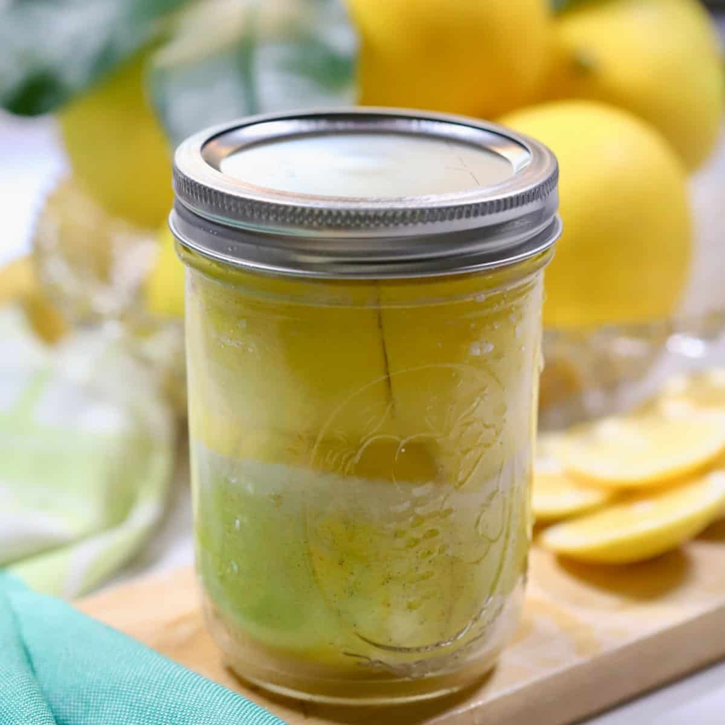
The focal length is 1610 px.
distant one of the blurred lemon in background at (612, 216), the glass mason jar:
the blurred lemon in background
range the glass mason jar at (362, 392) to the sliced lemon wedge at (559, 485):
112 millimetres
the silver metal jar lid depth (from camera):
302 millimetres
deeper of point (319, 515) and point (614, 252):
point (614, 252)
